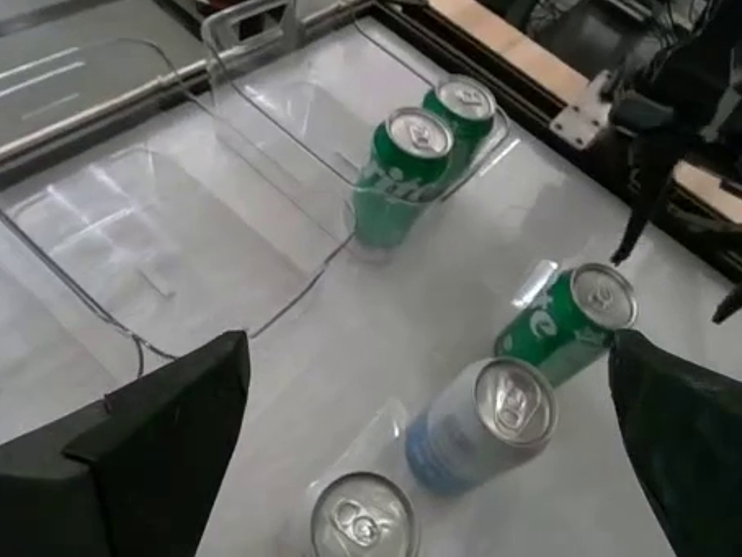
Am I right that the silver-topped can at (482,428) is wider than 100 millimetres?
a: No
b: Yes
a: No
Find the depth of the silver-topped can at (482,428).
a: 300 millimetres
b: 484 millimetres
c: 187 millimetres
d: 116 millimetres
a: 300 millimetres
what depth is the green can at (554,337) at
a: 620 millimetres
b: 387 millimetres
b: 387 millimetres
